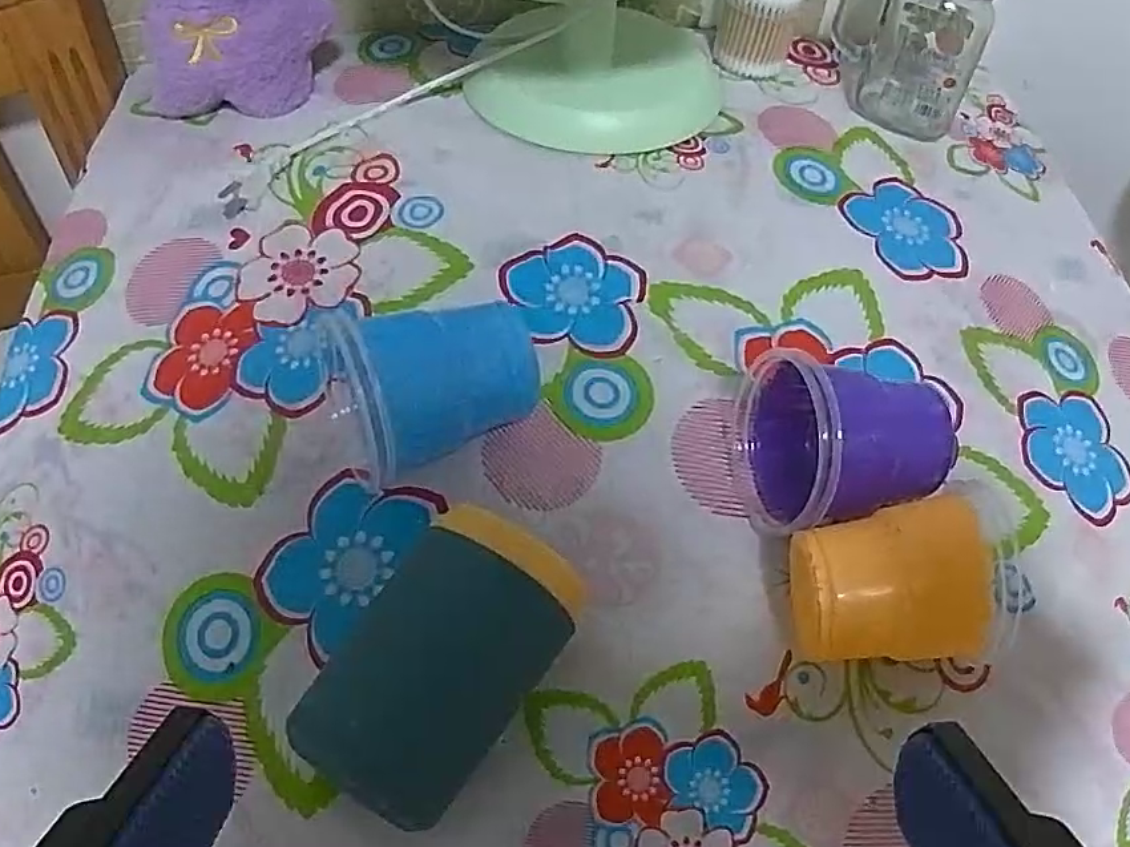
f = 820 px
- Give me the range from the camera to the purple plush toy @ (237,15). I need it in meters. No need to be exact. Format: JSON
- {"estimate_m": 0.44}
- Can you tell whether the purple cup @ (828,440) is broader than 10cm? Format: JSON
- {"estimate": false}
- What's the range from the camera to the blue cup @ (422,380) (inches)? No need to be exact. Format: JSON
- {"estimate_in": 13}
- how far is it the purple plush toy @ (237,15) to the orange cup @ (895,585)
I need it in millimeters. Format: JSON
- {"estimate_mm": 503}
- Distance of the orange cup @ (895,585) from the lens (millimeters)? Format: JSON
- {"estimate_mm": 294}
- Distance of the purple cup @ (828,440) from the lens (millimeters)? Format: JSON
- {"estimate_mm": 311}
